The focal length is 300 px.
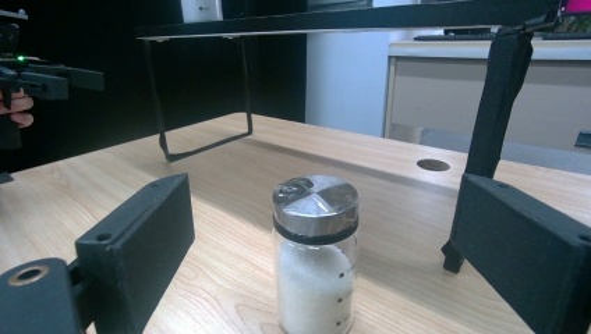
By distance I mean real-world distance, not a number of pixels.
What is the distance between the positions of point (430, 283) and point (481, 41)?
1594 millimetres

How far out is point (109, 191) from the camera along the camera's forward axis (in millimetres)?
517

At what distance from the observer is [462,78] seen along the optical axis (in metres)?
1.479

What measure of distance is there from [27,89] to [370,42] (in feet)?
5.275

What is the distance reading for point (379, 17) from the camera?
0.286 m

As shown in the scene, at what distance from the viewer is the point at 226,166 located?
0.624m

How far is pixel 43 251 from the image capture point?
0.366m

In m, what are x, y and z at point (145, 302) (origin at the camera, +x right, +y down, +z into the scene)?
(-0.035, 0.032, 0.070)

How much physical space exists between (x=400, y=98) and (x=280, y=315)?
1.651m

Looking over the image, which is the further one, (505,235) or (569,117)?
(569,117)

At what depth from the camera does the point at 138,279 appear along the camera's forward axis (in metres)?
0.067

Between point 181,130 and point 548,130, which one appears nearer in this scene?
point 181,130

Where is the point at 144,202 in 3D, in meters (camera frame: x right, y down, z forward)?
(-0.038, 0.009, 0.077)

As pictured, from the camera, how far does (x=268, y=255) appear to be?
1.196ft

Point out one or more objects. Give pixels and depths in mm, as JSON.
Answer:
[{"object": "small round grommet", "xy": [432, 164], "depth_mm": 619}]

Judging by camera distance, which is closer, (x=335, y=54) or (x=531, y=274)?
(x=531, y=274)

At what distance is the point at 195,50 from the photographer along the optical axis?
3.866ft

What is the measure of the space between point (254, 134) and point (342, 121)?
120.7cm
